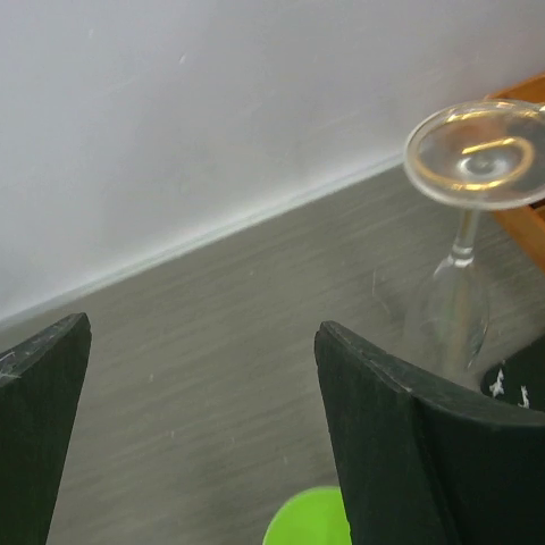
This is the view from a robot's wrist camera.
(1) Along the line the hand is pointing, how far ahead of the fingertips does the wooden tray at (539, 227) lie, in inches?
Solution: 8.8 inches.
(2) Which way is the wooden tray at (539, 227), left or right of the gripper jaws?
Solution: Right.
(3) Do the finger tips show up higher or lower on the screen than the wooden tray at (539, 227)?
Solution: Lower.
